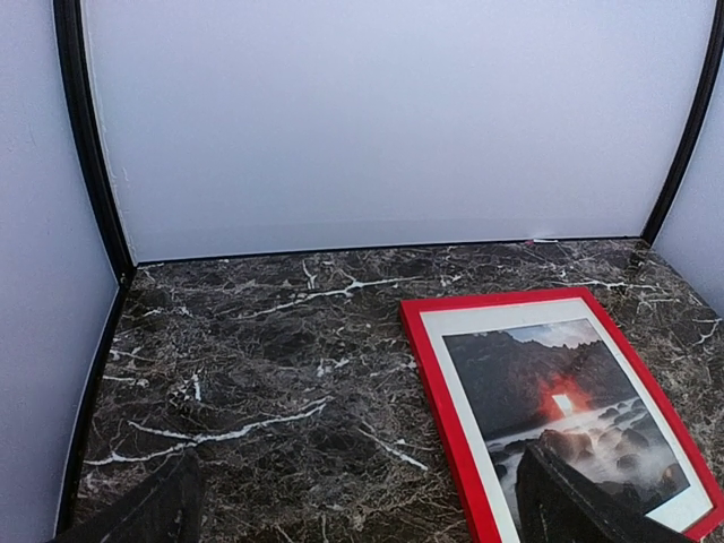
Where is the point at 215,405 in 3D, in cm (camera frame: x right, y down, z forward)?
(-15.3, 14.8, 39.9)

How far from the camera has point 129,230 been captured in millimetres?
577

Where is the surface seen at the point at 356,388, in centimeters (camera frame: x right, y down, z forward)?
(0.5, 13.3, 43.4)

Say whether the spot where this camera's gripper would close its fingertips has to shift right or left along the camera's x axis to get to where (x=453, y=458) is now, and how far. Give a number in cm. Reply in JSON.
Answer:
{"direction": "right", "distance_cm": 10.0}

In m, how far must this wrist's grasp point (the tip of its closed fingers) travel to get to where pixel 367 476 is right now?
0.295

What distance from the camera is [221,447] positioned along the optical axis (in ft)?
1.181

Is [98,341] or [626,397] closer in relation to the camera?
[626,397]

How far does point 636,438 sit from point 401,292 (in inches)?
15.38

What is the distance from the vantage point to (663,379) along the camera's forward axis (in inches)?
17.41

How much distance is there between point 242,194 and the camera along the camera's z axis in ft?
1.912

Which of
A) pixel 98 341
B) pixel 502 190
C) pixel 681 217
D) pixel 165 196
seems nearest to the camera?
pixel 98 341

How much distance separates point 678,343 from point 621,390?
224 millimetres

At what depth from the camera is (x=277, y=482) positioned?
0.336 meters

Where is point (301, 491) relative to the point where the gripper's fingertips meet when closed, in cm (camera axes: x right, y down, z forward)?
(-5.1, 15.6, 23.9)

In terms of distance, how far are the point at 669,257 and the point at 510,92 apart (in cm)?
64.7

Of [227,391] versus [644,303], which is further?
[644,303]

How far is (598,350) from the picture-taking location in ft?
1.559

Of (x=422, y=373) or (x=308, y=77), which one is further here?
(x=308, y=77)

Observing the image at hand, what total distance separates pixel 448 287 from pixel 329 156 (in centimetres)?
27.0

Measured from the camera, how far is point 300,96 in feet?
1.666

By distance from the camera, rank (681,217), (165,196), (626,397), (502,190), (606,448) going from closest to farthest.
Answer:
(606,448)
(626,397)
(165,196)
(502,190)
(681,217)

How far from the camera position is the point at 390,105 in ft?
1.767

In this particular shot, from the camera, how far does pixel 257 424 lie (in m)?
0.386

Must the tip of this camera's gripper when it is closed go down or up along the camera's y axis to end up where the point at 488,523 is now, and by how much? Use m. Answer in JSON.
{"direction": "down", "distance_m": 0.180}

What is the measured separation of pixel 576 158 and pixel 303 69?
534mm

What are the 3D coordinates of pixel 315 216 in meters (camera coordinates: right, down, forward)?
(-0.061, -0.093, 0.631)

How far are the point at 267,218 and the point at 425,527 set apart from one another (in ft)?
1.626
